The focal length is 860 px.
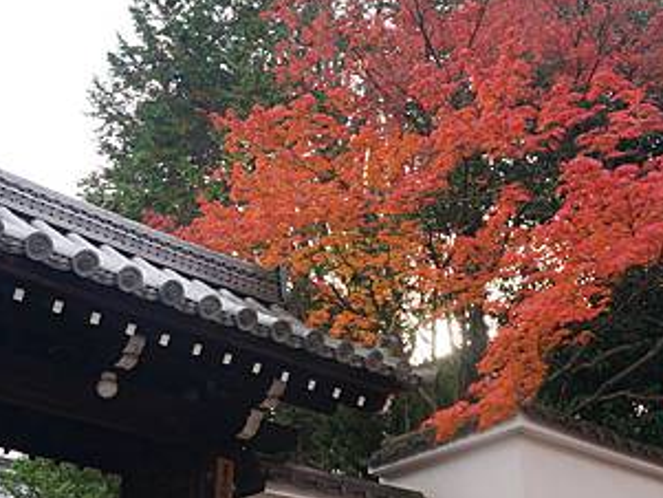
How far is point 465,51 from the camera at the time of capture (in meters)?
15.0

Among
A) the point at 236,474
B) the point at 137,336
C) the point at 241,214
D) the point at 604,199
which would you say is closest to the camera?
the point at 137,336

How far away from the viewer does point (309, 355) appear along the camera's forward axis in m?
6.99

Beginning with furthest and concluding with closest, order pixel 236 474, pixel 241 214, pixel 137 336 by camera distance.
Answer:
pixel 241 214
pixel 236 474
pixel 137 336

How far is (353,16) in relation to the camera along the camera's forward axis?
17135mm

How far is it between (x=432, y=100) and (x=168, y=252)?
743cm

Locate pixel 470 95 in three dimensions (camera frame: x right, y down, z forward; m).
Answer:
(2.44, -2.68, 15.38)

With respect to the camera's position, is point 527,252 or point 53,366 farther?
point 527,252

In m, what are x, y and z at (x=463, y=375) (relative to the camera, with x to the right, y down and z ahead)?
(2.08, 2.00, 13.43)

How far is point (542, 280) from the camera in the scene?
37.2ft

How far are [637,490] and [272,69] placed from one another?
1025cm

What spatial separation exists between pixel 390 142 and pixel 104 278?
9076 mm

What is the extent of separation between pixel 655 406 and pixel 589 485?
3.54 meters

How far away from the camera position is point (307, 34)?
17.0 m

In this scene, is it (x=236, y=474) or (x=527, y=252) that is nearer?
(x=236, y=474)

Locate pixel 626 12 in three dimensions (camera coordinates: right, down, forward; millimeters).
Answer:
(5301, -4232, 15824)

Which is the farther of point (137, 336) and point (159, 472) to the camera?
point (159, 472)

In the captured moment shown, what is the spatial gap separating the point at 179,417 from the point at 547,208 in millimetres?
8713

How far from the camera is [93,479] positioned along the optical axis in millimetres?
14514

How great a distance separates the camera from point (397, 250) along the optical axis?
1342cm

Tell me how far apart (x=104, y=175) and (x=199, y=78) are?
2.73 m

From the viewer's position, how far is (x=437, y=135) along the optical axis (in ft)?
44.8

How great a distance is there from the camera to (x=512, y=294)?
12.7 metres
